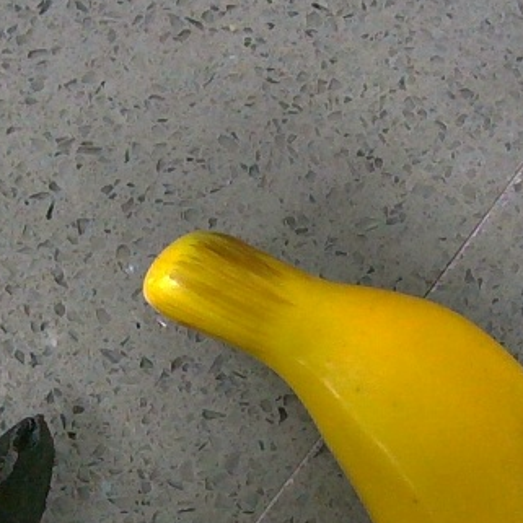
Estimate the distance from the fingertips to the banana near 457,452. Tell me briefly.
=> roughly 1.0 inches
